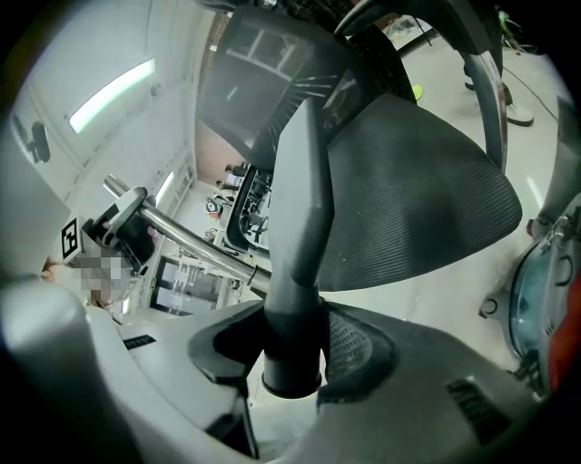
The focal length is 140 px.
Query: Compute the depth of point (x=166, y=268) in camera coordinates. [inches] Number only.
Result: 157
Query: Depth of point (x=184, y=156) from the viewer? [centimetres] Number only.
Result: 321
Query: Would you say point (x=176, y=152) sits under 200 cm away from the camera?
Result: Nope.
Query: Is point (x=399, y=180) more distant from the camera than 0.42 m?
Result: Nope.
